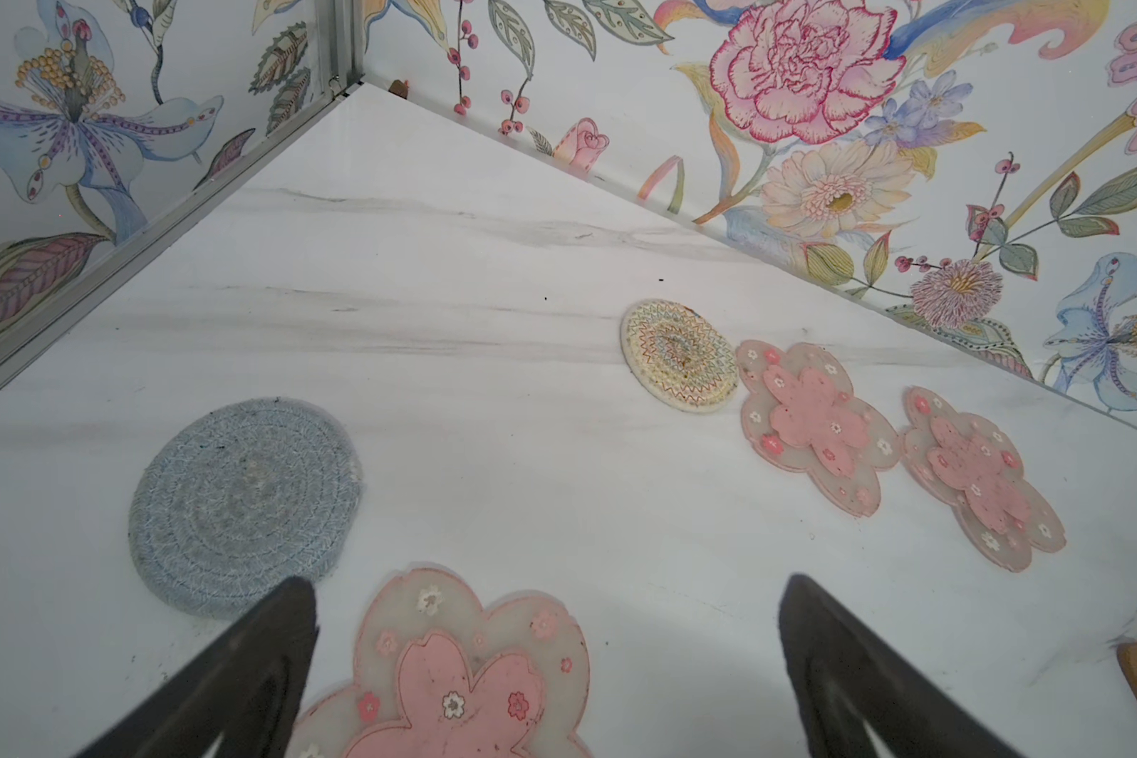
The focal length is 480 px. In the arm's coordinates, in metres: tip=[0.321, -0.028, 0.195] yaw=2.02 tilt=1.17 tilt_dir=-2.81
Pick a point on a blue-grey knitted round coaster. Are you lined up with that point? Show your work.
Blue-grey knitted round coaster: at (248, 491)
Where the gripper would land, going straight down: (439, 697)
Error right in the picture: about -0.112 m
Error up in the picture: about 0.083 m
Picture right, in the arm's axes = (cos(yaw), sin(yaw)) = (cos(2.02), sin(2.02)) = (-0.434, 0.901)
Picture up, in the arm's axes = (-sin(yaw), cos(yaw)) = (-0.901, -0.434)
Move = error right * picture right + error up * picture up = -0.112 * (-0.434, 0.901) + 0.083 * (-0.901, -0.434) = (-0.026, -0.137) m
Target = tip + move = (0.321, -0.028) + (-0.026, -0.137) = (0.295, -0.165) m
Distance to move = sqrt((-0.026)^2 + (-0.137)^2) = 0.139 m
Lined up (within 0.02 m)? 0.139 >= 0.02, so no
